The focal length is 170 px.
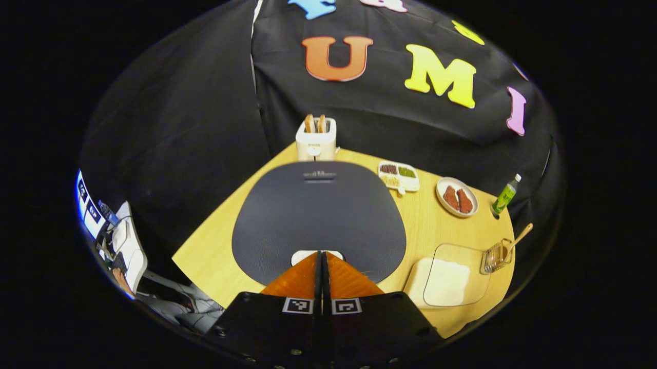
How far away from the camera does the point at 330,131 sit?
452 millimetres

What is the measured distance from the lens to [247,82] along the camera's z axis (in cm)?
57.0

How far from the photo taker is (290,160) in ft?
1.95

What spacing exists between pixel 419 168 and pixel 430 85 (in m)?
0.46

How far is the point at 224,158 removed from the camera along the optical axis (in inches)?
27.41

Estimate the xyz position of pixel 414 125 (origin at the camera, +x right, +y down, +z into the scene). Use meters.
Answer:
(0.381, -0.297, 0.589)

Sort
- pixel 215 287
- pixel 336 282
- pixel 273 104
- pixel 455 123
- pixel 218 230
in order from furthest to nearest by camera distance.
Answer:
pixel 273 104 → pixel 455 123 → pixel 218 230 → pixel 215 287 → pixel 336 282

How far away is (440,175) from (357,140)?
474mm

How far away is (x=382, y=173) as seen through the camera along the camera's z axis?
0.54m

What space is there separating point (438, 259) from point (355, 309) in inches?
13.82

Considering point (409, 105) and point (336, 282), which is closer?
point (336, 282)

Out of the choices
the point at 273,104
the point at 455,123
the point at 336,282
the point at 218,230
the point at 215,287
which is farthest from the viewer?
the point at 273,104

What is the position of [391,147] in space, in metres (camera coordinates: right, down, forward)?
(0.299, -0.201, 0.691)

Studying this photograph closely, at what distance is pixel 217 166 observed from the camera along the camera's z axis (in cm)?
68.2

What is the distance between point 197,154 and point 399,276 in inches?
34.76

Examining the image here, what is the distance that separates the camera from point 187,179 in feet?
1.85

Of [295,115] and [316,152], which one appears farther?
[295,115]

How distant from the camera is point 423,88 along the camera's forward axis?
1.542 ft

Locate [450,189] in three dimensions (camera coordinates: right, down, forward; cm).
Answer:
(43.5, 1.4, 45.5)

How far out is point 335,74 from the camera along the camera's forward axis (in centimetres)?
54.6

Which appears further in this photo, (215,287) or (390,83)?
(390,83)

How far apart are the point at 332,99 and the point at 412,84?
0.36m

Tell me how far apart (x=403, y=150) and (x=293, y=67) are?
0.68 metres
